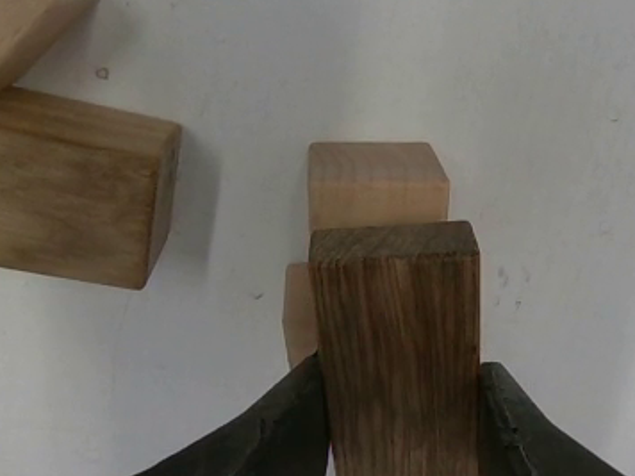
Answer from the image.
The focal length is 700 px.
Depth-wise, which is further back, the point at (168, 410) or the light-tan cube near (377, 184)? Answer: Checking the point at (168, 410) against the light-tan cube near (377, 184), the farther from the camera turns out to be the point at (168, 410).
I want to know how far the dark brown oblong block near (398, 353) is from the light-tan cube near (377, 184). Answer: A straight line from the dark brown oblong block near (398, 353) to the light-tan cube near (377, 184) would be 3.6 cm long.
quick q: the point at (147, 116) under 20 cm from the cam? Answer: Yes
